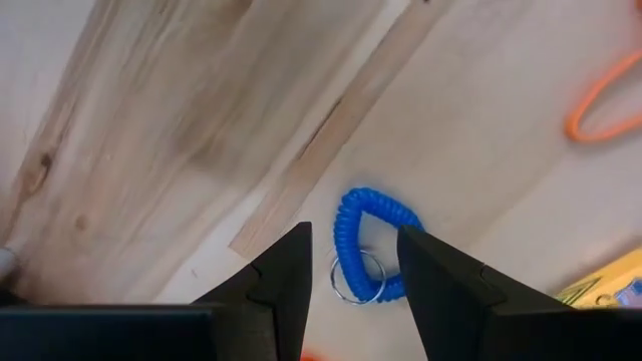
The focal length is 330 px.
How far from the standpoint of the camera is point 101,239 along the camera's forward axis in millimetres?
146

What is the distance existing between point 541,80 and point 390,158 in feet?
0.210

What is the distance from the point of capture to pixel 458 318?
0.065 meters

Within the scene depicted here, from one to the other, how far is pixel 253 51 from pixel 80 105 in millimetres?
71

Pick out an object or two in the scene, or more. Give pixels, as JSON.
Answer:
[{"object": "blue coil band", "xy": [371, 236]}]

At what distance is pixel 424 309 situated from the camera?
0.266 feet

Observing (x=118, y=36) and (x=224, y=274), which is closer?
(x=118, y=36)

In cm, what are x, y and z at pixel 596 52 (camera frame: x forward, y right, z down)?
(12.0, 10.2, -4.9)

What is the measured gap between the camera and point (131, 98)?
0.407ft

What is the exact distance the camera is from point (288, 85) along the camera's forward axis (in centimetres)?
12.3

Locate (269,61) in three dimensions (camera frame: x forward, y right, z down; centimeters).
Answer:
(12.0, -2.0, -4.5)

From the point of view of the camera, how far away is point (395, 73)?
0.400 feet

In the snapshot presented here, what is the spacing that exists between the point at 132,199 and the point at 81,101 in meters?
0.043

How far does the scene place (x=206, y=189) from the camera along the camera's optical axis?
5.42 inches

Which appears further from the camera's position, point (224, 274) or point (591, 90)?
point (224, 274)

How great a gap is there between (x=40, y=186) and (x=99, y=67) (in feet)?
0.197

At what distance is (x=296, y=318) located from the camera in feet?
0.259
